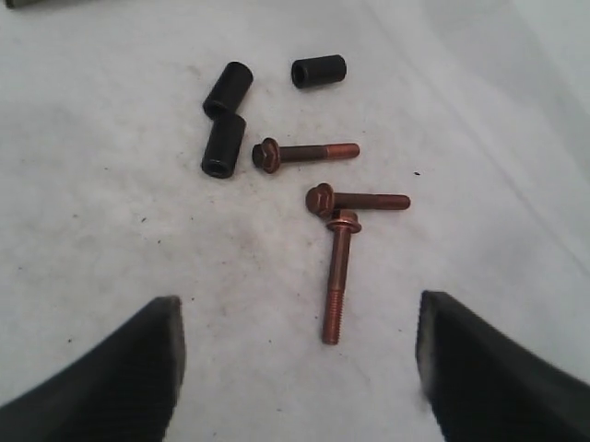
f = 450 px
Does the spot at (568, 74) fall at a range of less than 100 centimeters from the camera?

yes

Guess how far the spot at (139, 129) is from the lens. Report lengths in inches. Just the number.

9.4

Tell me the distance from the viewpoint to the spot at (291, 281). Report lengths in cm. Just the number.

24.6

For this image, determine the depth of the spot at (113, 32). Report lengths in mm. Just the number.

253

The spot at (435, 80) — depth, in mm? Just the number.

355

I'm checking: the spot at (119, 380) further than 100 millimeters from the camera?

no

